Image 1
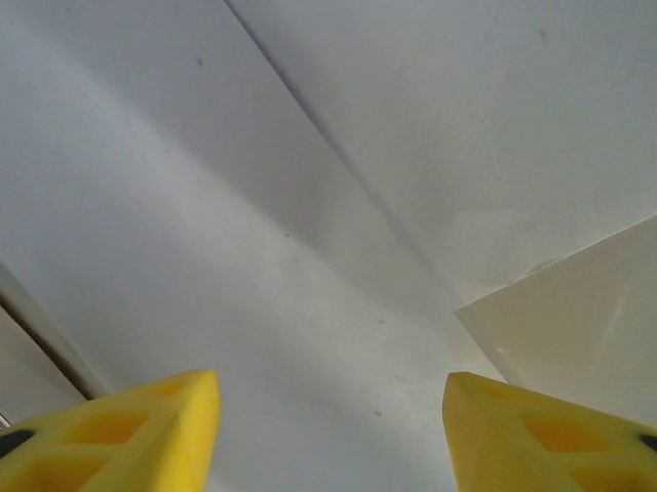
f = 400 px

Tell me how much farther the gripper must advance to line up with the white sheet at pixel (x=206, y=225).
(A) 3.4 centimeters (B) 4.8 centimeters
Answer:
B
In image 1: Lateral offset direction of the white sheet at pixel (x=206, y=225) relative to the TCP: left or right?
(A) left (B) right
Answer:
A
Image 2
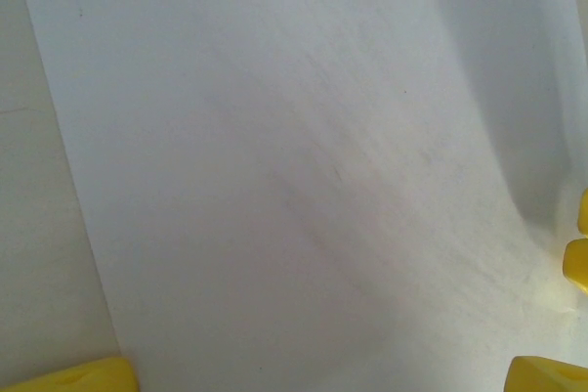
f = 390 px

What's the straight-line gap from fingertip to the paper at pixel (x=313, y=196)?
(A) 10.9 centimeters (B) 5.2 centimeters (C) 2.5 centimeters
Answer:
B
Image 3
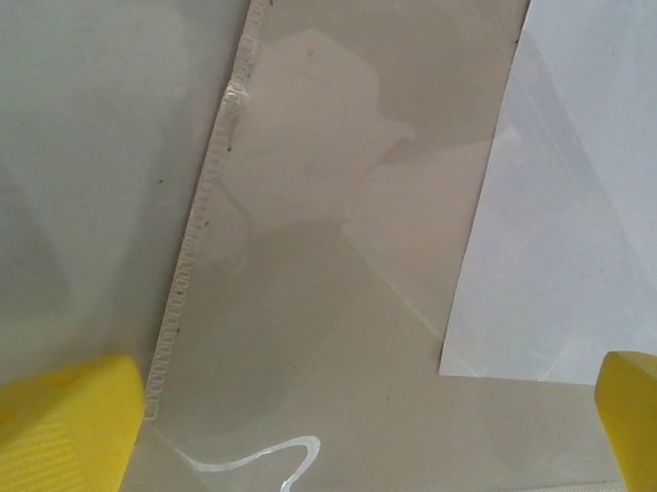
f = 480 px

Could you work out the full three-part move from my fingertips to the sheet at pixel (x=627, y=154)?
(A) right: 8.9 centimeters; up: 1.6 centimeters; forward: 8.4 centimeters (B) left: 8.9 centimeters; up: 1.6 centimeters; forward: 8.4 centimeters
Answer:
A
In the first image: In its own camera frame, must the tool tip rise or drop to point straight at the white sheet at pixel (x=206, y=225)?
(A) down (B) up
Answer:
B
